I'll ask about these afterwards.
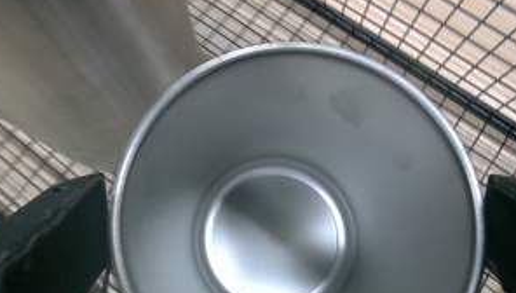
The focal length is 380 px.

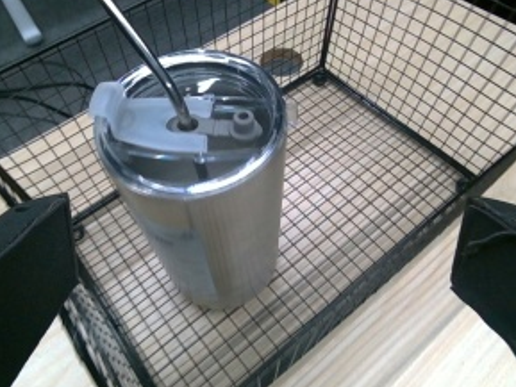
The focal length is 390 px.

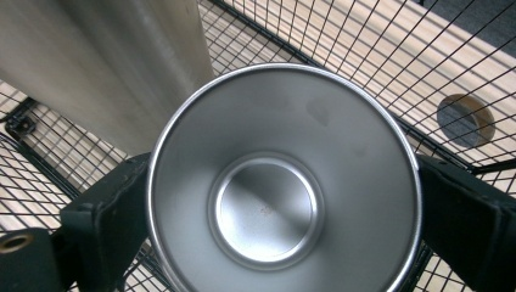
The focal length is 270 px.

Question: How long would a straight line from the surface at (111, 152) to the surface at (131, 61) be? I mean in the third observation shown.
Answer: 5.5 inches

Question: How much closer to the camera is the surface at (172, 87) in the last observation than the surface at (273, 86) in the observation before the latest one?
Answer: 2.4 inches

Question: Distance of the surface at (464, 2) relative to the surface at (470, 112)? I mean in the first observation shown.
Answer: 2.9 inches

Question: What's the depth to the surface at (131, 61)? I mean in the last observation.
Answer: 3.5 inches

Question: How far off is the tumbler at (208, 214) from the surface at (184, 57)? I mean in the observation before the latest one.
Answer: 3.2 inches

